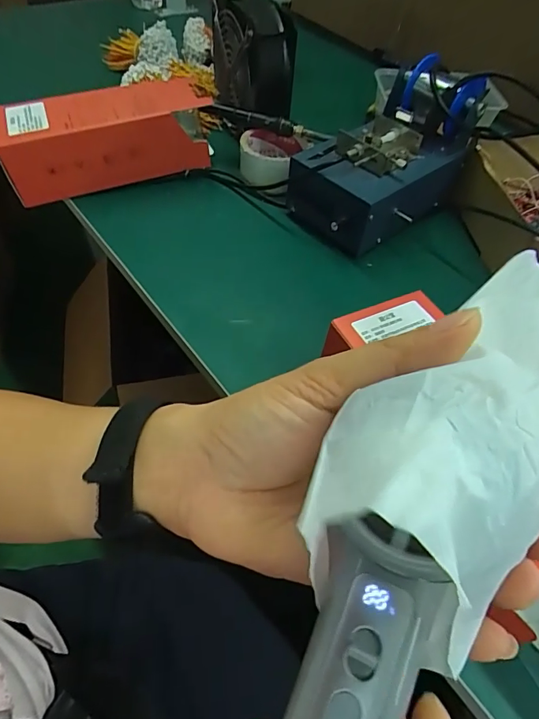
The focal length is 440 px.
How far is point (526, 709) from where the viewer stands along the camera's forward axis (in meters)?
0.249

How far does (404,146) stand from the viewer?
1.569ft

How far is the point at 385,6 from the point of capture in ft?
3.205

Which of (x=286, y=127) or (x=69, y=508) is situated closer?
(x=69, y=508)

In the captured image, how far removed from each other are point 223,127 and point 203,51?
0.202 m

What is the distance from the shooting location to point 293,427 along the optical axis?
159mm

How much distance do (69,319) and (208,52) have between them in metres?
0.675

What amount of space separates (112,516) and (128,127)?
17.59 inches

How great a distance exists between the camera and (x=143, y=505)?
0.186 m

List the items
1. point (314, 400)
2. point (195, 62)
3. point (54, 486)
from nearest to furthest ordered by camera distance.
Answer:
point (314, 400)
point (54, 486)
point (195, 62)

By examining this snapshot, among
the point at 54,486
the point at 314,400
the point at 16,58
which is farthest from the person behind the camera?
the point at 16,58

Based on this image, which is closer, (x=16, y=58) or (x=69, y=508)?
(x=69, y=508)

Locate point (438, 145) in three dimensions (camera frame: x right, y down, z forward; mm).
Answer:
(186, -236, 482)

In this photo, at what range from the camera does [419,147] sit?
0.473 metres

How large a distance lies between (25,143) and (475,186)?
18.90 inches

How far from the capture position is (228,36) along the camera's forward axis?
0.554 meters

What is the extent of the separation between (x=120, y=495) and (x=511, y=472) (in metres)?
0.149

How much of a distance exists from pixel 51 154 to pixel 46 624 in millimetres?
451

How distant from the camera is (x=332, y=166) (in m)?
0.446

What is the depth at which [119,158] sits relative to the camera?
0.510 metres

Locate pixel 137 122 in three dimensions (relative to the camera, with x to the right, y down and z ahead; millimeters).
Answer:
(-146, -262, 484)

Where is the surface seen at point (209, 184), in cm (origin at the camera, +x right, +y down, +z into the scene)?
(-7.6, -22.1, 55.4)

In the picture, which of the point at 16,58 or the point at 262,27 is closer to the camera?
the point at 262,27
